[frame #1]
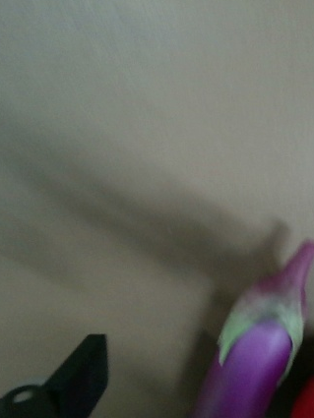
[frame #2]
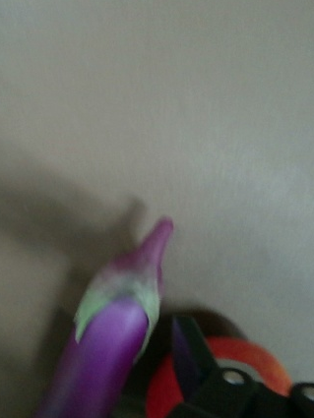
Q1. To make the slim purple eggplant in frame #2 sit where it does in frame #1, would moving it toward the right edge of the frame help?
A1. yes

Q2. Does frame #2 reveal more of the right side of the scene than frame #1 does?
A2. yes

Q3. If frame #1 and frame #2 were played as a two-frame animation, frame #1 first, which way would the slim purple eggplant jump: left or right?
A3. left

